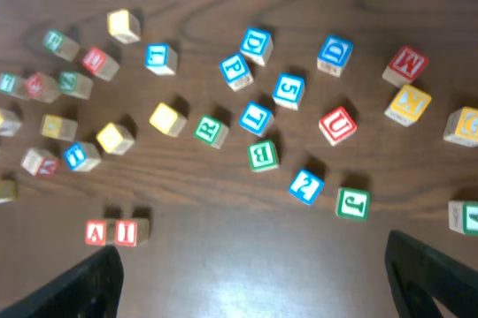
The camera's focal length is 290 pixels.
If a hook dragged the green-framed cube @ [354, 199] horizontally until it reached the nearer side edge of the picture, would it move right or left?

Right.

If the image is covered over from the top downward, is the block @ [470, 124] hidden before the green-framed cube @ [354, 199]?

Yes.

Would the block @ [470, 124] have to move rightward in the picture to reach its centre?

No.

Suppose two grippers wait at opposite side edges of the image. Which one, right or left, has the longer reach to the green-framed cube @ [354, 199]?

Left.

